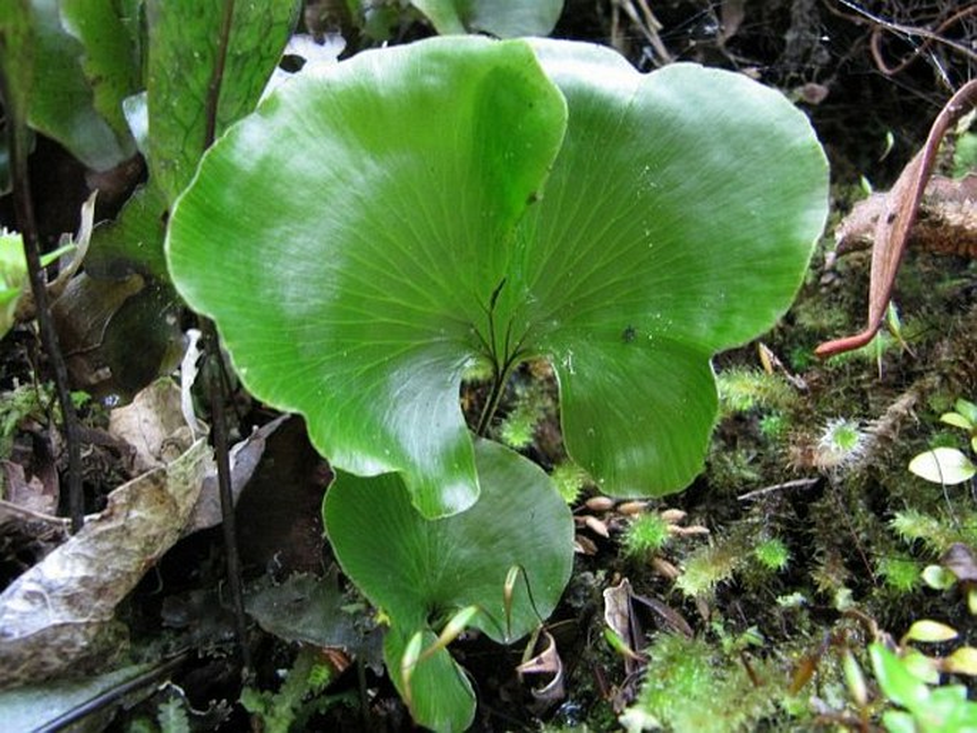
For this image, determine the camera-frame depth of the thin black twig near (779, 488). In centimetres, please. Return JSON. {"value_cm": 19.7}
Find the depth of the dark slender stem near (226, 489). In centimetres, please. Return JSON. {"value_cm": 16.7}
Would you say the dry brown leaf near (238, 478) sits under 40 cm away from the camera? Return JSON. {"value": true}
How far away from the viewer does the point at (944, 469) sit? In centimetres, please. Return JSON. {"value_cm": 17.9}
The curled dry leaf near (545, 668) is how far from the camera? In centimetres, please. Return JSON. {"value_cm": 16.8}
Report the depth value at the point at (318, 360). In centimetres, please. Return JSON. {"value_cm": 15.4}
